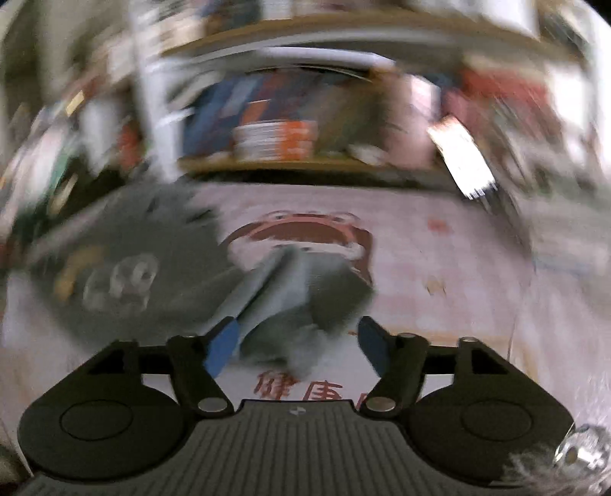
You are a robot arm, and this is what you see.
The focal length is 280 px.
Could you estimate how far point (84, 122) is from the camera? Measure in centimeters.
70.6 cm
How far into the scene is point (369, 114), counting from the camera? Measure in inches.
19.7 in
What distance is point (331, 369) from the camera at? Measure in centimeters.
20.2 cm
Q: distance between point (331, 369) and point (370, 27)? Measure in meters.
0.580 m
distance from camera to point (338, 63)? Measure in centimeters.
43.4 cm
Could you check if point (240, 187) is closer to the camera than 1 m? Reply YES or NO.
YES
